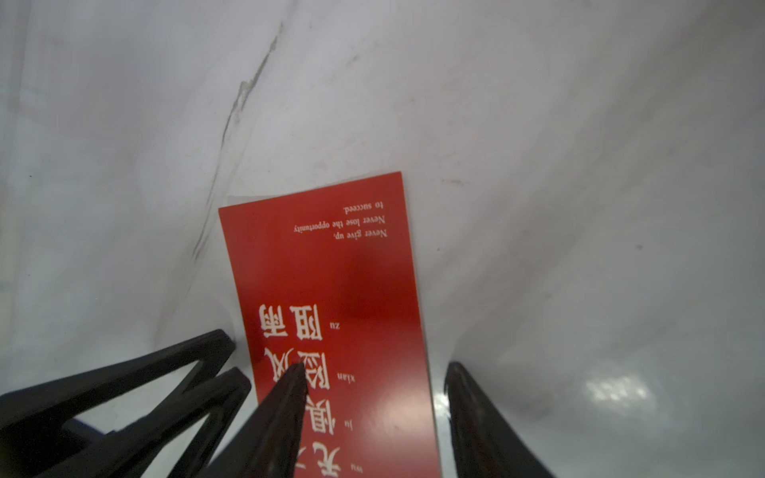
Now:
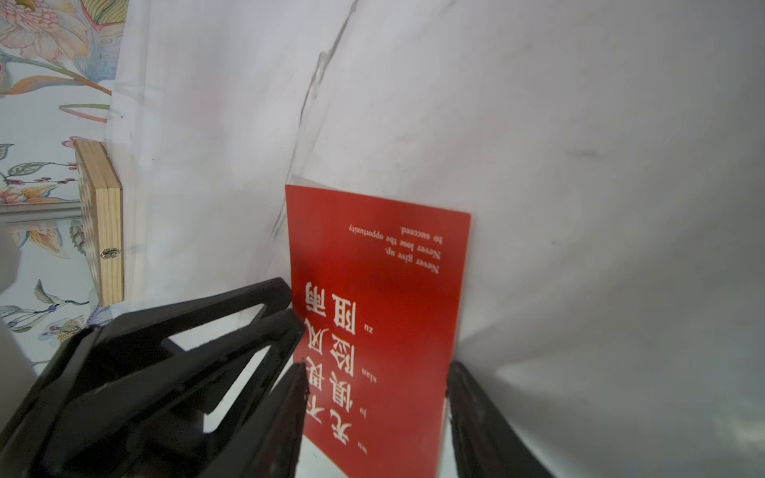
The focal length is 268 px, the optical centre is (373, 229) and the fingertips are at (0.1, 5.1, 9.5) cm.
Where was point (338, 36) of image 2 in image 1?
[259, 69]
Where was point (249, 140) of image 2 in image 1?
[163, 160]
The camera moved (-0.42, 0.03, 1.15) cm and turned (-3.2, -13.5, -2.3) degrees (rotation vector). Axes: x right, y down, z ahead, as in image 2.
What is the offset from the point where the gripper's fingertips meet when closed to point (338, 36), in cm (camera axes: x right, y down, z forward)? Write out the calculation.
In image 1: (259, 69)
Lens distortion: small
Without the rotation = (259, 69) rotated by (3.2, 13.5, 2.3) degrees = (332, 56)
Parallax in y = 56 − 36 = 20 px
Pixels from centre = 56 − 229 = -173 px
Depth = (focal length × move down − pixels from centre × move ahead) / parallax = (268 × 0.03 − (-173) × 1.15) / 20 = (8.04 − (-198.95)) / 20 = 206.99 / 20 = 10.3 cm
Right of the camera ≈ -1.4 cm
Down from the camera ≈ -6.9 cm
Offset = (right, down, depth) − fingertips = (-1.4, -6.9, 10.3) − (0.1, 5.1, 9.5) = (-1.5, -12.0, 0.8) cm
Is that point where the fingertips would close? no
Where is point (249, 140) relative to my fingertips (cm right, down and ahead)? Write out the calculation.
In image 1: (163, 160)
Lens distortion: small
Without the rotation = (163, 160) rotated by (3.2, 13.5, 2.3) degrees = (251, 148)
Parallax in y = 148 − 140 = 8 px, too small to triangulate
Depth ≈ 15.9 cm
Right of the camera ≈ -7.4 cm
Down from the camera ≈ -5.0 cm
Offset = (right, down, depth) − fingertips = (-7.4, -5.0, 15.9) − (0.1, 5.1, 9.5) = (-7.5, -10.1, 6.4) cm
Is that point where the fingertips would close? no
